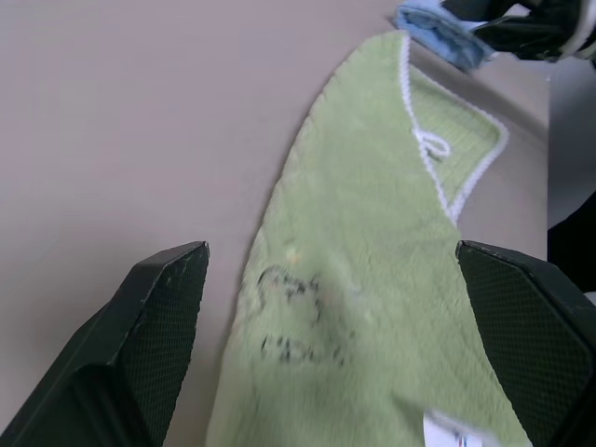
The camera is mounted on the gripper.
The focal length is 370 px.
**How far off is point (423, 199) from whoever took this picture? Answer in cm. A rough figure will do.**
Somewhere near 26 centimeters.

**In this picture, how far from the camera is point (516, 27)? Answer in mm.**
The camera is 325 millimeters from point (516, 27).

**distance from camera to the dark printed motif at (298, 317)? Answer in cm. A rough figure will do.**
Roughly 16 centimeters from the viewpoint.

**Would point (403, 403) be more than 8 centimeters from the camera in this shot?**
Yes.

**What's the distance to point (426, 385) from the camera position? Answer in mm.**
It's roughly 168 millimeters from the lens.

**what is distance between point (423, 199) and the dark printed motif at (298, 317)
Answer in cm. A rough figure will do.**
roughly 14 centimeters

